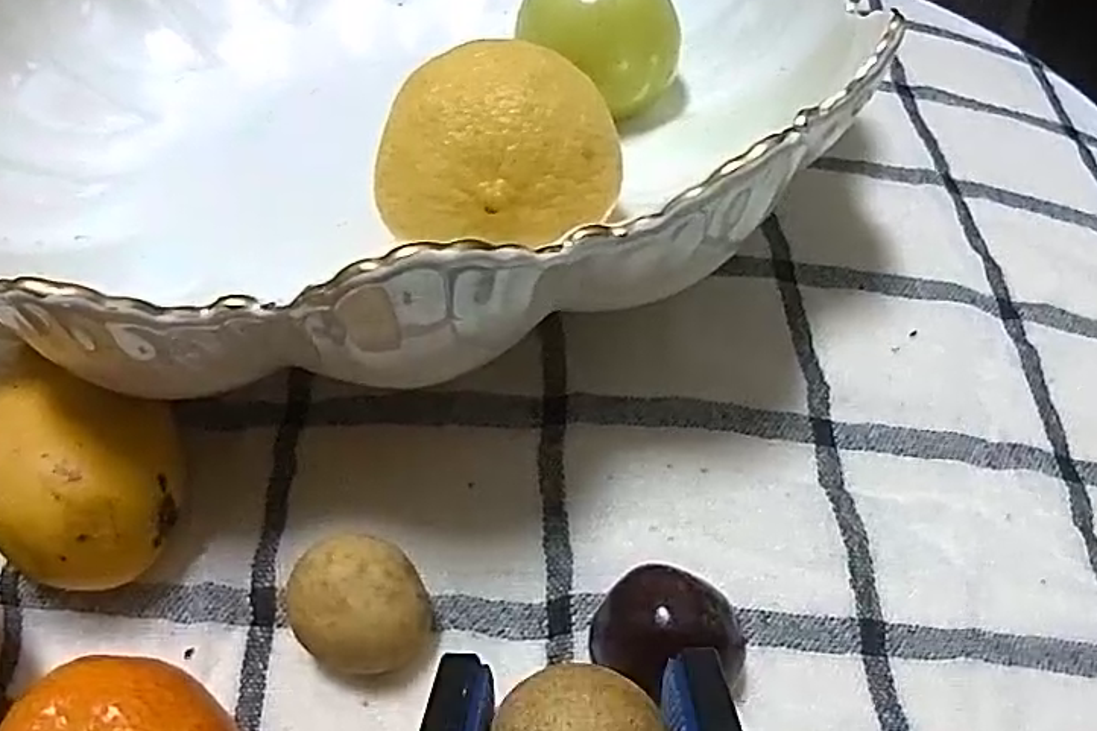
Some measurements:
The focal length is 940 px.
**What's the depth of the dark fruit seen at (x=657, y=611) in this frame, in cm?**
15.8 centimeters

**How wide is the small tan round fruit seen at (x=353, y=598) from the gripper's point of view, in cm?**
2.6 centimeters

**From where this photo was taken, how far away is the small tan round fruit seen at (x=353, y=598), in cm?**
16.2 centimeters

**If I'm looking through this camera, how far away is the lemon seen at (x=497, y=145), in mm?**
180 millimeters

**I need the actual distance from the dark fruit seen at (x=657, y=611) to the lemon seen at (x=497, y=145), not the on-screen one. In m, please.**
0.095 meters

